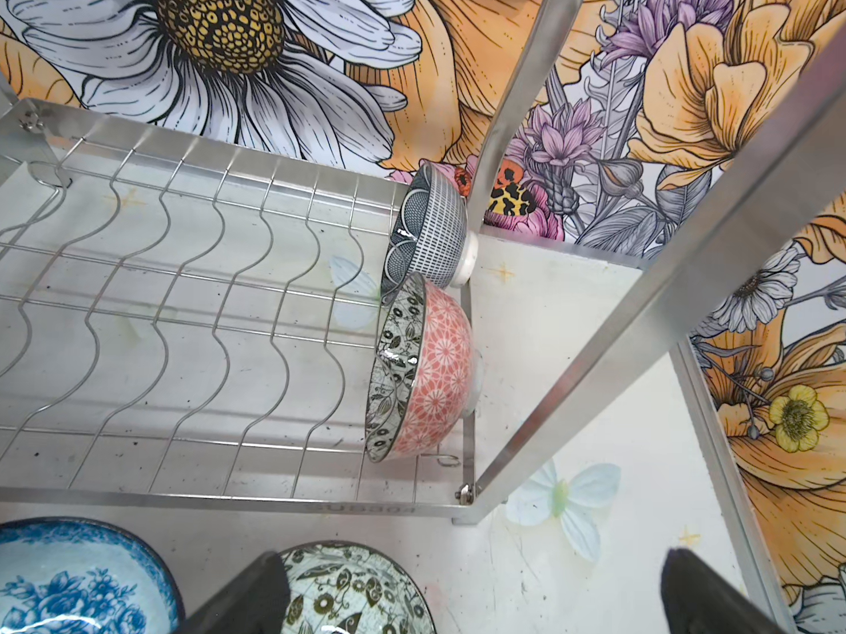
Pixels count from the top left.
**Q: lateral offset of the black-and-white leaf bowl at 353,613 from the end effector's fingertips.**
0.069 m left

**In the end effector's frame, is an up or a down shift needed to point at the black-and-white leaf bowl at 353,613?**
down

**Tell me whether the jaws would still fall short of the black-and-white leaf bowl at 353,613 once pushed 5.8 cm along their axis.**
yes

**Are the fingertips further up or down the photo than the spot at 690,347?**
down

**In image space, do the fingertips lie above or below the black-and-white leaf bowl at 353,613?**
above

